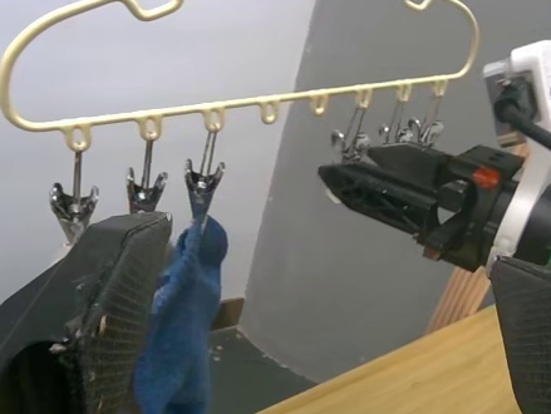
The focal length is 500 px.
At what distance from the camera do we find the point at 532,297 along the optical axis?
8.7 cm

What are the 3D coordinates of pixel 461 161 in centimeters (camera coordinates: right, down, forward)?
(9.8, -2.4, 25.9)

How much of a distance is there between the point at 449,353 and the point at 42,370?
501 millimetres

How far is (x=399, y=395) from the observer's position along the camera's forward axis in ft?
1.46

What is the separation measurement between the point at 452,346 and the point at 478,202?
12.18 inches

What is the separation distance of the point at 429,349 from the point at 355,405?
4.60 inches

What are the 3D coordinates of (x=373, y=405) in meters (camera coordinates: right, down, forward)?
(0.087, 0.178, 0.433)

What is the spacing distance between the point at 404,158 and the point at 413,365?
28.3 cm

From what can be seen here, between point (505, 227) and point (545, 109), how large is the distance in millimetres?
59

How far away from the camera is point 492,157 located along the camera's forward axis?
25.7 centimetres

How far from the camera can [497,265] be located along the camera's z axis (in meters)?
0.10

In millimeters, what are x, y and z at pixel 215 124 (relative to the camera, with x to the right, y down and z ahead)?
(-28, -38, 232)

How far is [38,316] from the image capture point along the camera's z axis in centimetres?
6.5

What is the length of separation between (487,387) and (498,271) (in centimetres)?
42.1

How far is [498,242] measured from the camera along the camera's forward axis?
0.797 feet

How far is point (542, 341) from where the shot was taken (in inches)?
3.22

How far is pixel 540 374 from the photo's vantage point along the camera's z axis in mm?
82

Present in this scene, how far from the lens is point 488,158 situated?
0.840ft
